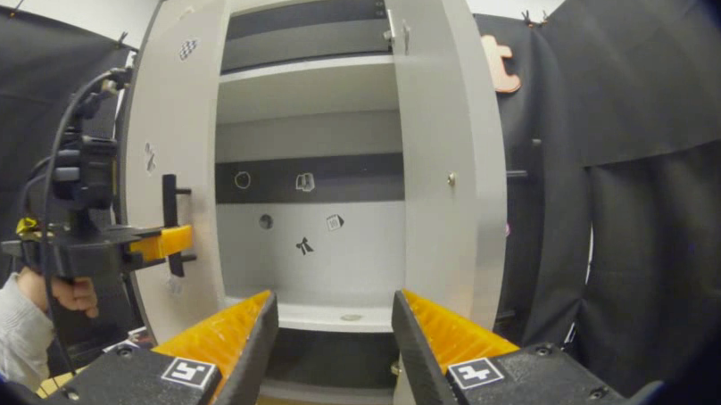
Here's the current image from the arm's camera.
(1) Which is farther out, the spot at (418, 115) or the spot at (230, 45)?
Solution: the spot at (230, 45)
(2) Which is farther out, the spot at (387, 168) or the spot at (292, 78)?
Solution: the spot at (387, 168)
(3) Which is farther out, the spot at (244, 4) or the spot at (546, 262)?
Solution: the spot at (546, 262)
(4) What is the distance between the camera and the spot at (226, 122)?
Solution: 62.6 centimeters
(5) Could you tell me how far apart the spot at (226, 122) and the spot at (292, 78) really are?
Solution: 31.9 centimeters
